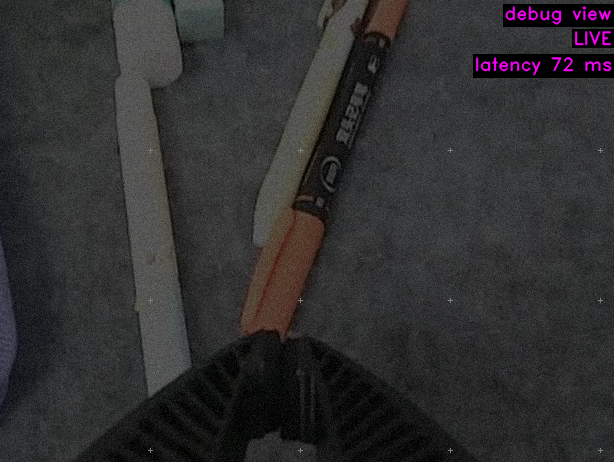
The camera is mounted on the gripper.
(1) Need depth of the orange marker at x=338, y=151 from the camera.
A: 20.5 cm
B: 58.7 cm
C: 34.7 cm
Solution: A
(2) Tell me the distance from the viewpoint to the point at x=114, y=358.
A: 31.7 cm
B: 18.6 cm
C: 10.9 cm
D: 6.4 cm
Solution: B
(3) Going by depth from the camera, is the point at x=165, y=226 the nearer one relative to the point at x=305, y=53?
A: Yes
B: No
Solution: A
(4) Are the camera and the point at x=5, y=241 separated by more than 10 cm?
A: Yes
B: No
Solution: A
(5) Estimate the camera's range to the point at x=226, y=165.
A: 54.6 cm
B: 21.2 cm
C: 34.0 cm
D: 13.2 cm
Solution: B
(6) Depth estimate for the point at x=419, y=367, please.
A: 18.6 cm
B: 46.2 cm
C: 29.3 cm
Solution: A
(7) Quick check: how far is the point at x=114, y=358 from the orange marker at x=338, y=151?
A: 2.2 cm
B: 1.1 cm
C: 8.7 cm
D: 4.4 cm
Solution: C
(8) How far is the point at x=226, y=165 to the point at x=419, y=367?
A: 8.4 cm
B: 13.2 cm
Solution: A
